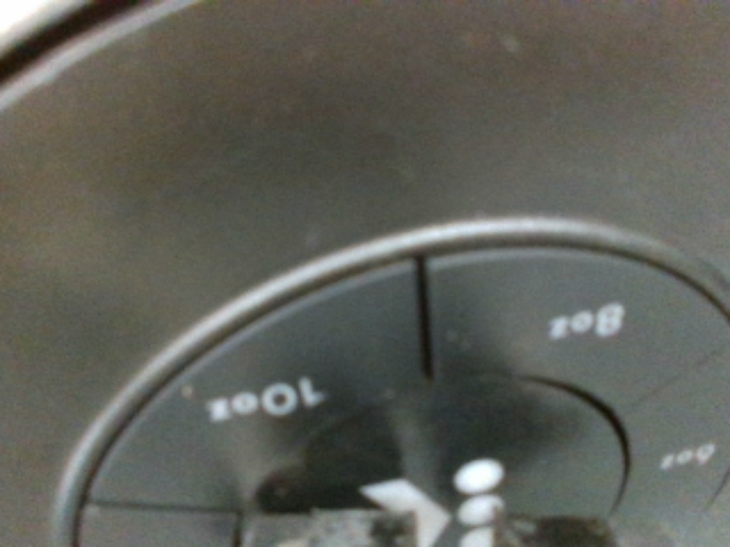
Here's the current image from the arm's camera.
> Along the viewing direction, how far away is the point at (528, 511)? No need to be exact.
Approx. 72 mm.
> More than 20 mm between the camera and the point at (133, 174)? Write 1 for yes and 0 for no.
1
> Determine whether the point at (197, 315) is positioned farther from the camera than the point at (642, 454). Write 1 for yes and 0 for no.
0
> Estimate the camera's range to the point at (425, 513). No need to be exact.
Approx. 69 mm.
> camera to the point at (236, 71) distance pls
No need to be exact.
Approx. 40 mm.
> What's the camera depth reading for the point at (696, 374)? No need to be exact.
Approx. 65 mm.
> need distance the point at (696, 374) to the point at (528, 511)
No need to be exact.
Approx. 22 mm.
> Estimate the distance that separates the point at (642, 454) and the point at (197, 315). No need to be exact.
Approx. 47 mm.
